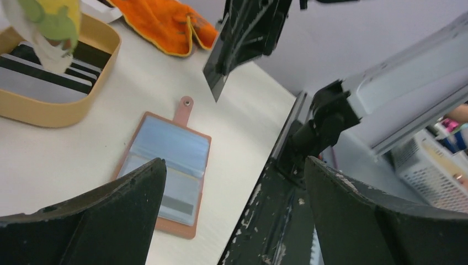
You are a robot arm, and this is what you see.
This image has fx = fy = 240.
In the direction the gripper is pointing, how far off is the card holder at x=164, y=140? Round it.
11 cm
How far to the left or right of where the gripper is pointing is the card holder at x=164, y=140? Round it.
9 cm to the left
